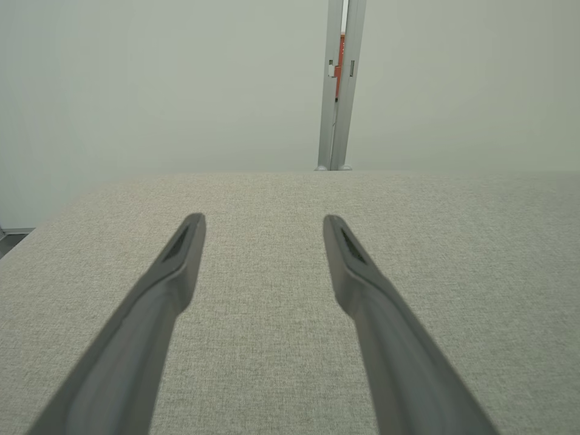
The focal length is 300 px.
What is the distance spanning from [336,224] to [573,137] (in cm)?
106.4

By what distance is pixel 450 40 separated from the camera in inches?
26.68

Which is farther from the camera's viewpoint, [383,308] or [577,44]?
[577,44]

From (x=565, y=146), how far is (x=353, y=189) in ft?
2.63

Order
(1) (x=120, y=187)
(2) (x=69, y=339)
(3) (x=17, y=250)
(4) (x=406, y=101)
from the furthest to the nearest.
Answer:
(4) (x=406, y=101)
(1) (x=120, y=187)
(3) (x=17, y=250)
(2) (x=69, y=339)

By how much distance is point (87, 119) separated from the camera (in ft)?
2.21

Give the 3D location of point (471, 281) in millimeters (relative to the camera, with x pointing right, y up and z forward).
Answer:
(156, -55, 272)

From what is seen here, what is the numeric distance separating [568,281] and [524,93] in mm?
688

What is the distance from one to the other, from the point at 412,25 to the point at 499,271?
60.5 centimetres

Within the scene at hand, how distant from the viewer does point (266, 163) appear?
794 mm

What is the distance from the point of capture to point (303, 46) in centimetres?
65.5

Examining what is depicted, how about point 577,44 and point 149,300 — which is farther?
point 577,44

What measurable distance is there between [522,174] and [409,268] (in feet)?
1.17

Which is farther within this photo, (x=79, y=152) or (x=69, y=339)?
(x=79, y=152)

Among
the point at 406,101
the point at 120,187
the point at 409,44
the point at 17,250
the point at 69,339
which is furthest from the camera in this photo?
the point at 406,101

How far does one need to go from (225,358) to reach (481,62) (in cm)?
84.1

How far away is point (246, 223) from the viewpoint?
33.5cm

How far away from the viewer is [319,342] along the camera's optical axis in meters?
0.22

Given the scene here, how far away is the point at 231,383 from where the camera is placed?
19.3cm

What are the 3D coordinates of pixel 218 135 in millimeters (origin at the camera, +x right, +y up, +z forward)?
(-183, 212, 737)

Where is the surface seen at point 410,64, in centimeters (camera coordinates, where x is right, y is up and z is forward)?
(27.7, 35.5, 69.7)

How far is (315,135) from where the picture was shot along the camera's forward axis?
2.518 ft

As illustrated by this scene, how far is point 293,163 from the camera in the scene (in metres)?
0.80
